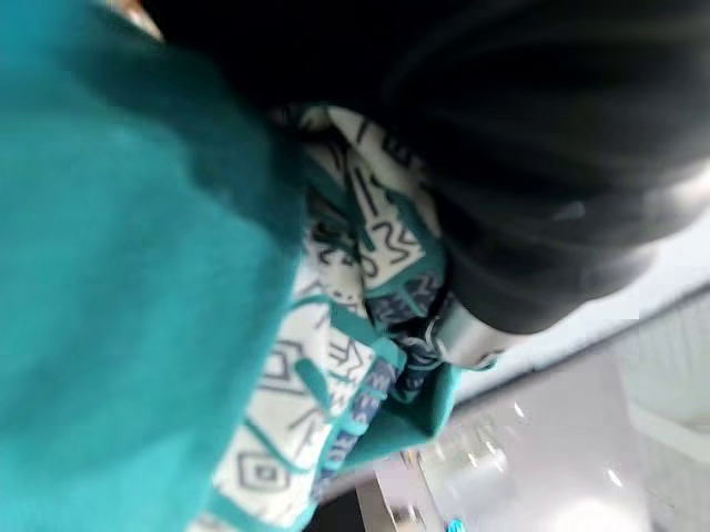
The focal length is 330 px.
Not the pixel distance, the real one: how far is the spot at pixel (423, 285) from the teal cloth at pixel (134, 278) (cm)? Roughly is fine. Roughly 6 cm.
From this vantage point, how far off is the teal cloth at pixel (134, 278) (cm)? Roughly is fine. Roughly 6 cm.
By how much does the camera's distance to the spot at pixel (423, 285) exceed its distance to the spot at pixel (169, 193) (cm)? Roughly is fine. Roughly 3 cm.
Please report the distance between the lens and the spot at pixel (175, 509). Report lengths in cm. Roughly is fine. Roughly 7 cm.
How far are the spot at pixel (286, 495) and the spot at pixel (601, 191) from each other (cm)? Roughly is fine. Roughly 9 cm.
From where the camera is, is the spot at pixel (286, 495) the more distant one compared to the spot at pixel (601, 191)? Yes.
Is the spot at pixel (200, 377) nearer than 5 cm to the camera or not? No.
Estimate how far from the lens the spot at pixel (190, 276) is. Report lengths in cm. Roughly is fine. Roughly 7 cm.
